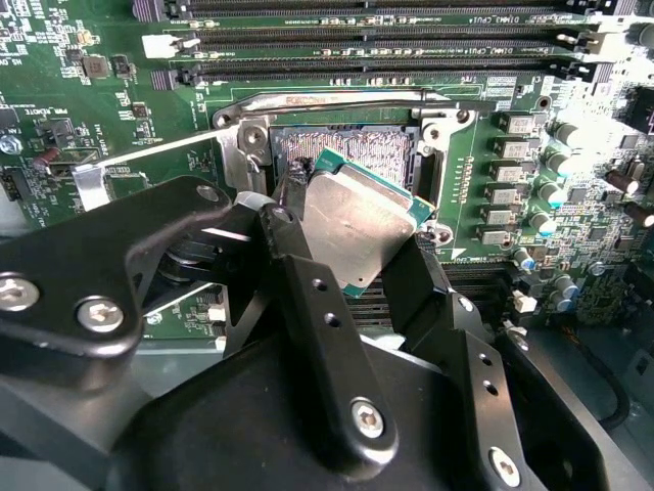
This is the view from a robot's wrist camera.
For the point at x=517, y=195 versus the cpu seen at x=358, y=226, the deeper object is the point at x=517, y=195.
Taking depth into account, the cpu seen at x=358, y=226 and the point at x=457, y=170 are 2.3 inches apart.
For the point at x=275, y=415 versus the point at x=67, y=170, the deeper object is the point at x=67, y=170.
